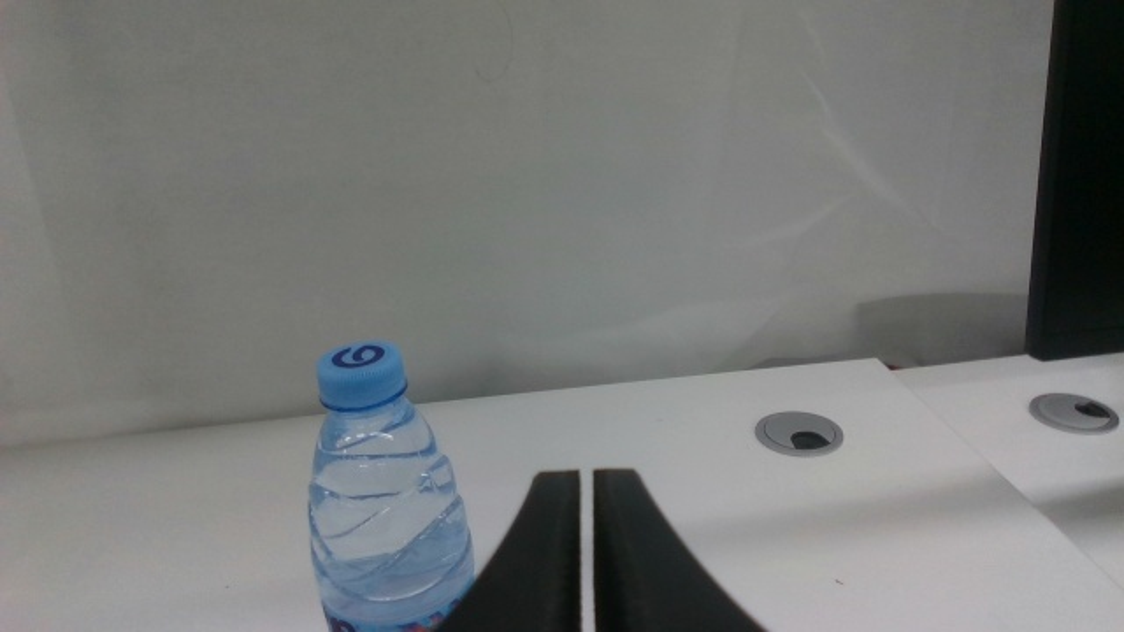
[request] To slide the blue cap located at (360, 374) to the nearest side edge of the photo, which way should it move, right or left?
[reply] left
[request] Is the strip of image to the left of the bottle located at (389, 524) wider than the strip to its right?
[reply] no
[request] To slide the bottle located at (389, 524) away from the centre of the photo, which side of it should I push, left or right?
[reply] right
